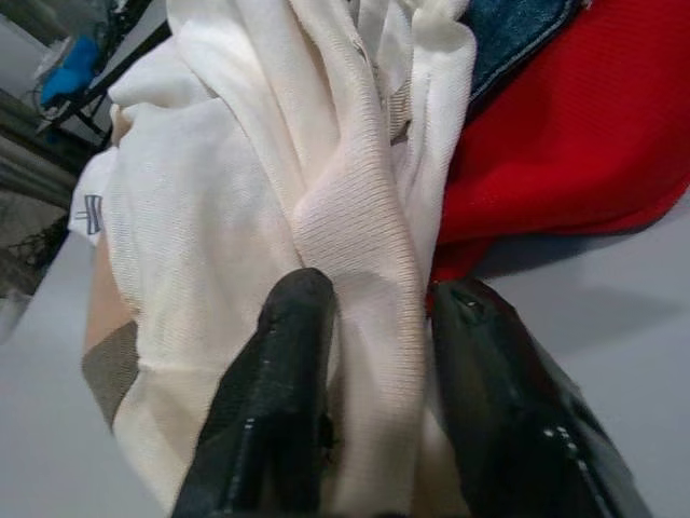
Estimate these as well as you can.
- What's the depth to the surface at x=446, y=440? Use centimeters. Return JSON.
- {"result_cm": 9.2}
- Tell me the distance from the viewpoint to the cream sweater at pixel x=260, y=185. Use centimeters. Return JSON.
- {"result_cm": 12.9}
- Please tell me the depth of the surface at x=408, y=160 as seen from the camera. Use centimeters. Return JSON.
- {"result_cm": 11.4}
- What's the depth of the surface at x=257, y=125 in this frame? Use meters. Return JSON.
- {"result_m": 0.134}
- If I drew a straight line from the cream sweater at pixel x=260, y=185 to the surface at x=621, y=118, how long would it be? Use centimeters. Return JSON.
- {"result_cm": 9.2}
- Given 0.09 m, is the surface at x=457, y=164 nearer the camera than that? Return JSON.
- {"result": false}
